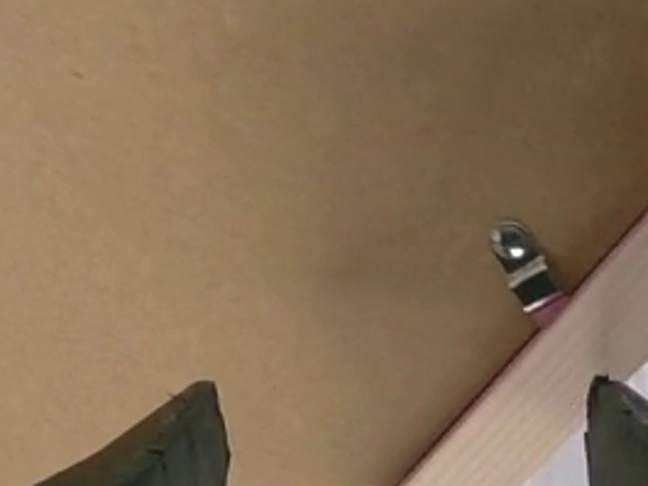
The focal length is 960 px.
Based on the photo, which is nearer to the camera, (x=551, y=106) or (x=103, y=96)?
(x=551, y=106)

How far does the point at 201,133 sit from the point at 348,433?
0.065m

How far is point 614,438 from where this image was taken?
4.89 inches

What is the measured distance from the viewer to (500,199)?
166 mm

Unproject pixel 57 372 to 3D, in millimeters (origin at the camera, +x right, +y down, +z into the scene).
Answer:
(-57, 28, 212)

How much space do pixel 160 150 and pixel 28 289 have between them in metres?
0.048

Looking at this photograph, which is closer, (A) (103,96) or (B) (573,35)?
(B) (573,35)

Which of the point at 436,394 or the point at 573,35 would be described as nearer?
the point at 573,35

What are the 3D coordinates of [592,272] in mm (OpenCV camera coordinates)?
(47, 5, 163)

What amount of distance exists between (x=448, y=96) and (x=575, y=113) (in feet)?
0.072

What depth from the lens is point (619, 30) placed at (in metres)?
0.150

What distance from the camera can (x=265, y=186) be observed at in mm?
179

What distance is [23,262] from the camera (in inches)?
8.17

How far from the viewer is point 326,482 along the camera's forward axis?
194mm

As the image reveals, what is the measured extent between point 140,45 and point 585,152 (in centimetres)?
8.2

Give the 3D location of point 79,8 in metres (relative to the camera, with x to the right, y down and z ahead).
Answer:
(-0.043, -0.042, 0.178)

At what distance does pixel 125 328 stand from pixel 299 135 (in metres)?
0.059

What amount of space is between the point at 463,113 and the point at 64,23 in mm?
75

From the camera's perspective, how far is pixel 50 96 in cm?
18.9

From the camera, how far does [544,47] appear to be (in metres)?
0.156

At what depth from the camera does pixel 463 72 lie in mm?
162
